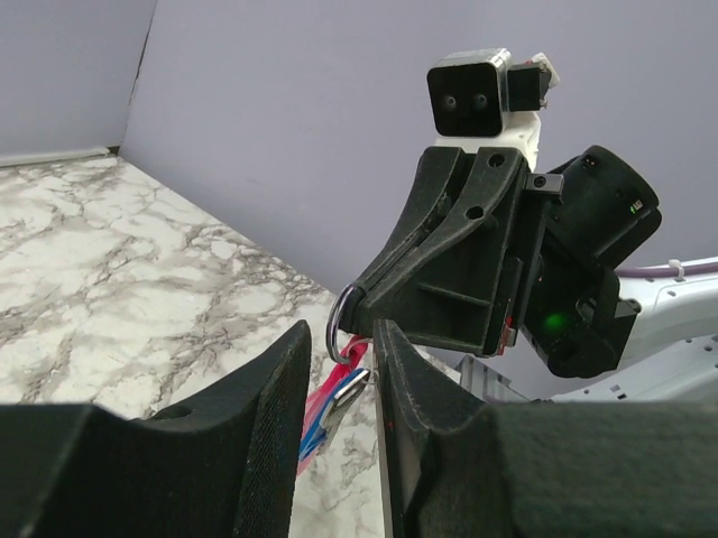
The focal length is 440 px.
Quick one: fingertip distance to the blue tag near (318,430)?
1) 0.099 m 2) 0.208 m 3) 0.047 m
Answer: 3
